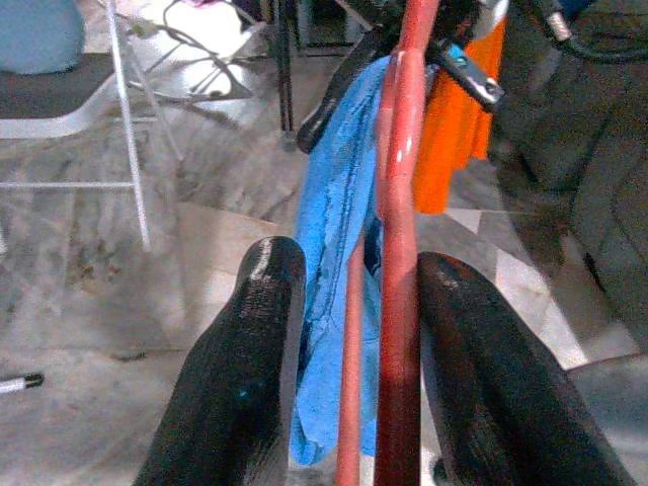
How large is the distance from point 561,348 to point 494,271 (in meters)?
0.231

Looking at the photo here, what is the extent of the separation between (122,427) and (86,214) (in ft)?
2.101

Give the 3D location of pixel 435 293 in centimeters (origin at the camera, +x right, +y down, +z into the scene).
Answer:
(2.1, 1.0, 8.0)

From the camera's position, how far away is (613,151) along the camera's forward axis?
94.9cm

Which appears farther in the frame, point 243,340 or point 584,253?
point 584,253

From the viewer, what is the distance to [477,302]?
0.072 m

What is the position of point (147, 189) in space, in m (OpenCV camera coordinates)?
(-0.547, -0.156, 1.241)

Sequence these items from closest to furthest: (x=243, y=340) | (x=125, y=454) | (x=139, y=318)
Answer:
(x=243, y=340) → (x=125, y=454) → (x=139, y=318)

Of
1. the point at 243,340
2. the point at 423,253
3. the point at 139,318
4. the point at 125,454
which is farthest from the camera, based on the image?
the point at 139,318

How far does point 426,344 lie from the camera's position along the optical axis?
78 mm

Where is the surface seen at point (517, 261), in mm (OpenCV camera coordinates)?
(489, 52, 1067)

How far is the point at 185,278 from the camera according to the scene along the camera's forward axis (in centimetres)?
101.8

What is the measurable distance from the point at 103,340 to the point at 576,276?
1140 mm

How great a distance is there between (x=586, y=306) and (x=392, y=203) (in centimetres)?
107.2

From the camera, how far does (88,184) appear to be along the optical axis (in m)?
1.056

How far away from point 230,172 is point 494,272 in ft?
2.696

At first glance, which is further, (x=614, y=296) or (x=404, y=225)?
(x=614, y=296)

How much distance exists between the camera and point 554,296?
999 millimetres

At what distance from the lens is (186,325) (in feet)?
3.068

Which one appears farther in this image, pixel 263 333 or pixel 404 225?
pixel 404 225

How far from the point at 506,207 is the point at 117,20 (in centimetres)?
113.5

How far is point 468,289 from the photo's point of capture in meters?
0.076

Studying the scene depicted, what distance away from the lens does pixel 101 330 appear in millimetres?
932
